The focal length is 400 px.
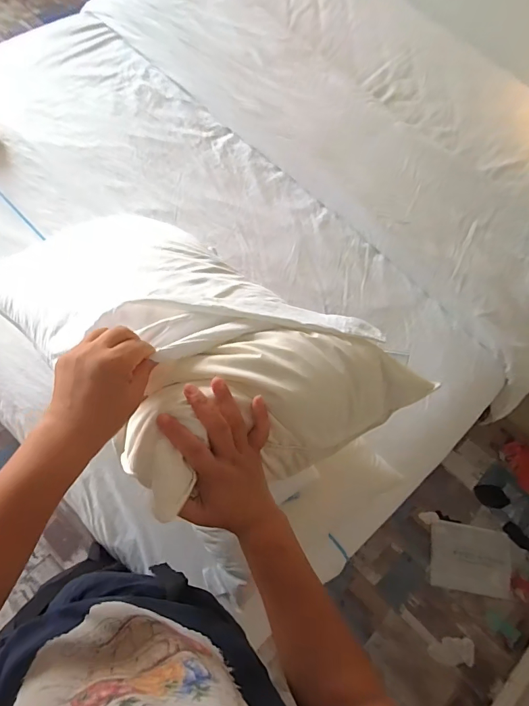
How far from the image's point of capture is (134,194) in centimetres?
106.4

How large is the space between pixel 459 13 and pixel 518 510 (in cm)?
190.2

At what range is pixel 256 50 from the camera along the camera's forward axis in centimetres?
127.2

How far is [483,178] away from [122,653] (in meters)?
1.39

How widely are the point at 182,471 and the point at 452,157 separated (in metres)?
1.26

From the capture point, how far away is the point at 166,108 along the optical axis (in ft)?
3.93

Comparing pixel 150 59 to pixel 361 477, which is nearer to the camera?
pixel 361 477

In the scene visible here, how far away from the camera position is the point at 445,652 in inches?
45.10

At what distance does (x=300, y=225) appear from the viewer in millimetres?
1124

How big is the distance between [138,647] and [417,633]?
1182mm

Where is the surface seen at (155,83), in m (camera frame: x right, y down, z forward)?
(-0.333, -0.765, 1.224)

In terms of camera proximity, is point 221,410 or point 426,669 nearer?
point 221,410

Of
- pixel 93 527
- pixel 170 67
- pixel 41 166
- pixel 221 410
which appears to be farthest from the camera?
pixel 170 67

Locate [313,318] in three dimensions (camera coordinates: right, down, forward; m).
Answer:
(0.059, -0.040, 0.553)

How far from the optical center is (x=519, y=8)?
174.5 centimetres

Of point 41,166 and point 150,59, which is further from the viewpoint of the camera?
point 150,59

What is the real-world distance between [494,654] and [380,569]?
38.9cm

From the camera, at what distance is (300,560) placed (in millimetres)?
403

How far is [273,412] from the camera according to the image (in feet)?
1.46

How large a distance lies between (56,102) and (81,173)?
0.27 metres

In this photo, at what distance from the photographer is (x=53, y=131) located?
1.09 m

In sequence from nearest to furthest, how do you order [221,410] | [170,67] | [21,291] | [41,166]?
[221,410], [21,291], [41,166], [170,67]

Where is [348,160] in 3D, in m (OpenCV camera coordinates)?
(0.211, -0.502, 1.186)
